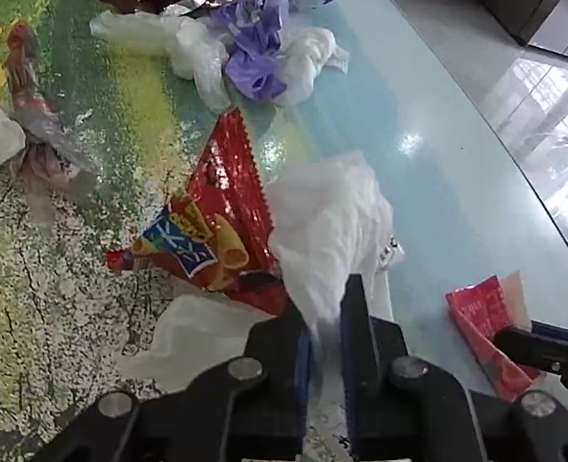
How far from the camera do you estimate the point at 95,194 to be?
0.666 feet

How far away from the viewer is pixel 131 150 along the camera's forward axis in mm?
222

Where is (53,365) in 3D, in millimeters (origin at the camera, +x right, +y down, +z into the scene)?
(-101, 61, 157)

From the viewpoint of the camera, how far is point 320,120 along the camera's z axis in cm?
27.7

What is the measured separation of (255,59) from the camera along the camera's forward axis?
256 mm

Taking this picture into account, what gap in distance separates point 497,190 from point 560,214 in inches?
41.25

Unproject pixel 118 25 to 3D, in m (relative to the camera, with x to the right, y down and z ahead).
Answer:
(-0.111, -0.129, 0.235)

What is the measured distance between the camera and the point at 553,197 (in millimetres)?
1133

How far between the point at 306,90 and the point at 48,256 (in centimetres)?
19.1

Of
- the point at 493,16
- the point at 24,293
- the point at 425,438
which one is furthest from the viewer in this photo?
the point at 493,16

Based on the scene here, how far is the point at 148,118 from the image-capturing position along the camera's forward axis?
236mm

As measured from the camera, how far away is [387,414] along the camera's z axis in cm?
7.4

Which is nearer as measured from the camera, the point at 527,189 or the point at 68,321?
the point at 68,321

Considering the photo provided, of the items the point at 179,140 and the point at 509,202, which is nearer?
the point at 179,140

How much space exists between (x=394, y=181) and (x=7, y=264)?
0.234m

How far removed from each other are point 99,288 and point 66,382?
1.87 inches

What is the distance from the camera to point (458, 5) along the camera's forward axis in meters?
1.715

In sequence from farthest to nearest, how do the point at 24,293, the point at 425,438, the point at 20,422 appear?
the point at 24,293, the point at 20,422, the point at 425,438

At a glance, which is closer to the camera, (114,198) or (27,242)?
(27,242)

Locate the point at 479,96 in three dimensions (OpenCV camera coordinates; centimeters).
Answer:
(67.5, -45.6, 129.2)

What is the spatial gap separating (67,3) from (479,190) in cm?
35.4

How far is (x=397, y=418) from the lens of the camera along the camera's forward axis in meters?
0.073

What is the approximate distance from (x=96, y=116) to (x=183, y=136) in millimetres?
56
